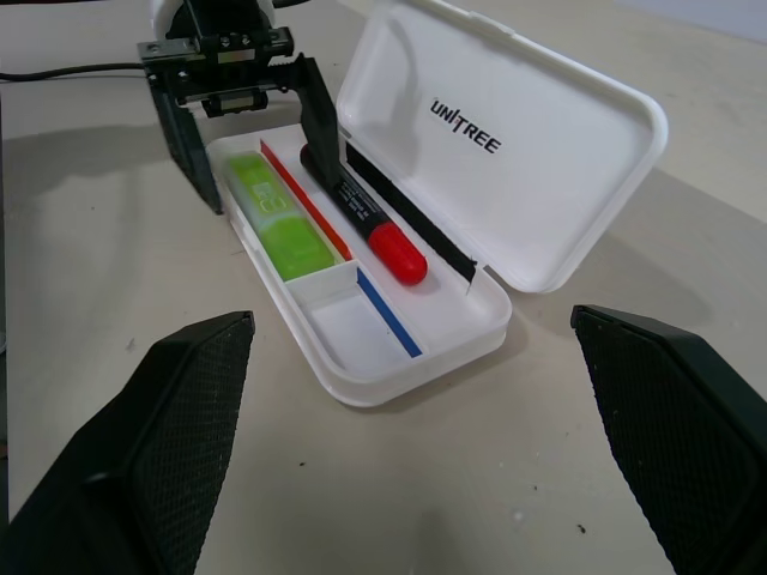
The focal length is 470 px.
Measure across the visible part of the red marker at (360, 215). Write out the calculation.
True size: about 1.7 cm
Endpoints: (351, 223), (376, 203)
Size in the image = sqrt((376 - 351)^2 + (223 - 203)^2) = 32 px
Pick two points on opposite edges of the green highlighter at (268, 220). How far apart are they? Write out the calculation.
True size: about 2.6 cm
Endpoints: (254, 230), (294, 203)
Size in the image = sqrt((294 - 254)^2 + (230 - 203)^2) = 48 px
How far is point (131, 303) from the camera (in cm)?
21.9
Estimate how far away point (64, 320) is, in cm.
21.1
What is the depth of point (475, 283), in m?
0.22
